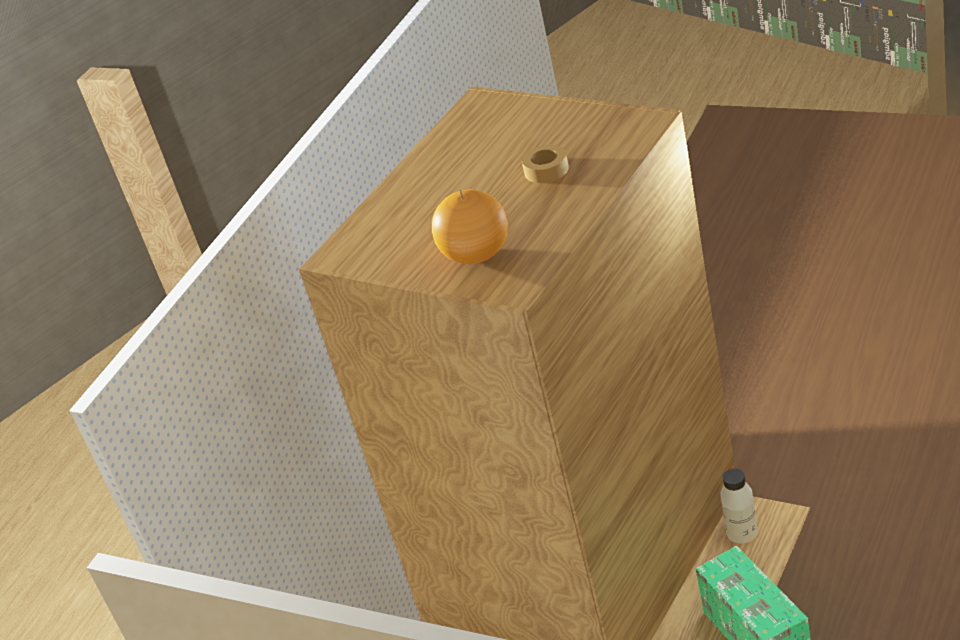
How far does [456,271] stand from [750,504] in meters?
0.66

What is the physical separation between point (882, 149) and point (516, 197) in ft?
4.14

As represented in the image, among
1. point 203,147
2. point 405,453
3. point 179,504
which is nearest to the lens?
point 405,453

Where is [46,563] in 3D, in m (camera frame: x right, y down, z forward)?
(-1.036, 0.582, 3.744)

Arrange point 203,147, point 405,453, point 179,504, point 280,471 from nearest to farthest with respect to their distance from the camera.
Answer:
point 405,453 < point 179,504 < point 280,471 < point 203,147

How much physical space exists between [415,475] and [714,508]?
0.49 metres

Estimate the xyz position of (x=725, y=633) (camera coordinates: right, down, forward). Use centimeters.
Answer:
(32.3, 41.2, 206.1)

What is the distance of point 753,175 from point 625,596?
112.5 cm

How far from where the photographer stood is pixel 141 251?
4.37 meters

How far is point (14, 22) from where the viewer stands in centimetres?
387.3

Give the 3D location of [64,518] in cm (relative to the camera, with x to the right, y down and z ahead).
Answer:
(-102.3, 48.9, 385.8)

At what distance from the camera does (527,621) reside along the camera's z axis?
6.643ft

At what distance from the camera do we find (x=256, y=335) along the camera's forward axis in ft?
7.68

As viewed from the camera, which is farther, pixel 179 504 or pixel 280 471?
pixel 280 471

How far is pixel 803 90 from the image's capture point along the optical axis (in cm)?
467.0

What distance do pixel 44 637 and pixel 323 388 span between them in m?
1.40

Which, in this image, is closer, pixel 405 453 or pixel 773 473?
pixel 405 453

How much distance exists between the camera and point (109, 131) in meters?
3.93

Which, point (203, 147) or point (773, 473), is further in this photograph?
point (203, 147)

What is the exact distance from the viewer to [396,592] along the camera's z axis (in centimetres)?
283.0

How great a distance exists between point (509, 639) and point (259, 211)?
2.391ft

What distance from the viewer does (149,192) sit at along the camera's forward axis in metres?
4.02

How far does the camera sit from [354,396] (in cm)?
189.8
